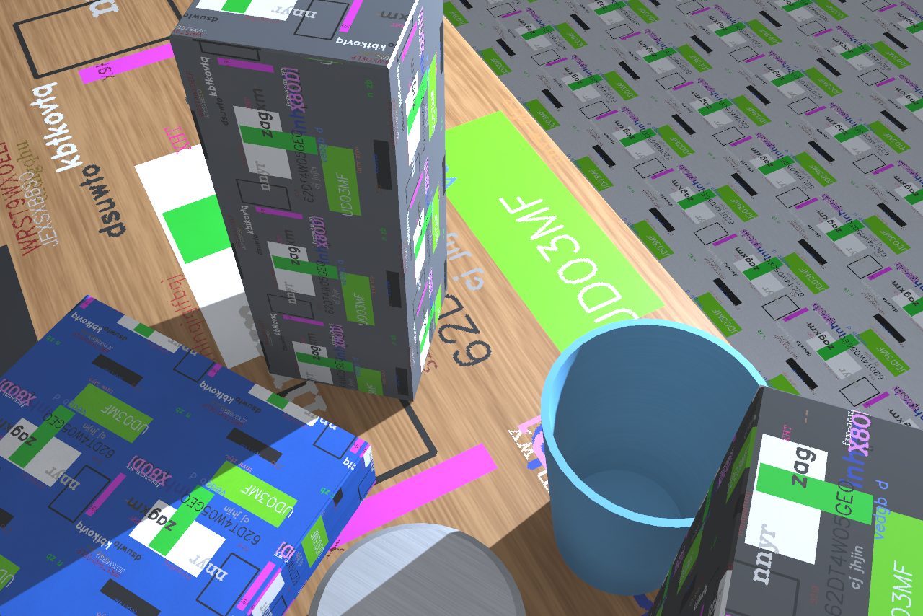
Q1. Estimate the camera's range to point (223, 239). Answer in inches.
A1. 20.2 inches

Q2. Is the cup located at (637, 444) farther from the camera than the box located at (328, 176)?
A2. Yes

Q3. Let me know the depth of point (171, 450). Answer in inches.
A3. 15.5 inches

